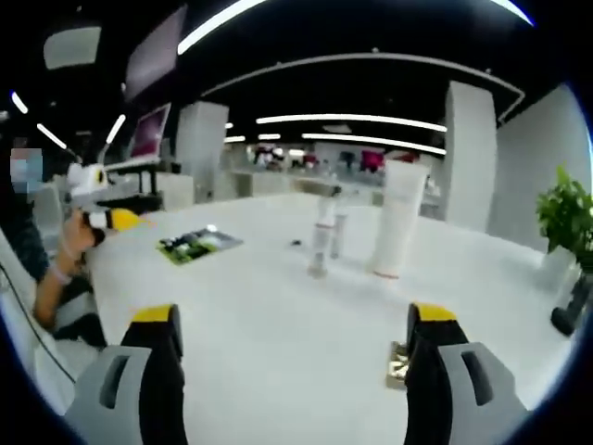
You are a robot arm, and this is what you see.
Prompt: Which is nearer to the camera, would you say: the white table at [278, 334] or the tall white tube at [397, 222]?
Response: The white table.

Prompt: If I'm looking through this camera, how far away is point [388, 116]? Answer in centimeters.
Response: 367.3 cm.

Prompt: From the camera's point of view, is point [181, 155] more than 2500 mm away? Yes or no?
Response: Yes.

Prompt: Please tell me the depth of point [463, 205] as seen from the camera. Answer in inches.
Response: 72.0 in.

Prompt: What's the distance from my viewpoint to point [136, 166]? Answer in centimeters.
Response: 57.0 cm.

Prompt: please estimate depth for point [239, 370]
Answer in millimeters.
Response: 133 mm.

